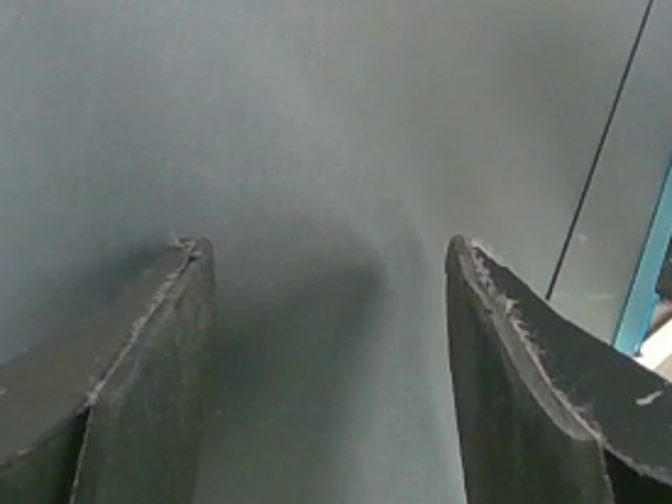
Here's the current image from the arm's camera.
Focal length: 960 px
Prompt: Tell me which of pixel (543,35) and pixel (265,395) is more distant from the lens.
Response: pixel (543,35)

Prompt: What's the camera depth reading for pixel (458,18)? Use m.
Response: 0.177

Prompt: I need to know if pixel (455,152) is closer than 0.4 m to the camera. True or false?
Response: true

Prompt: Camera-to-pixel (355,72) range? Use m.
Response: 0.169

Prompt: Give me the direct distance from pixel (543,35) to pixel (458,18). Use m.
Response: 0.019

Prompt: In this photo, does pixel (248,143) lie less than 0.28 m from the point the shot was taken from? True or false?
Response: true

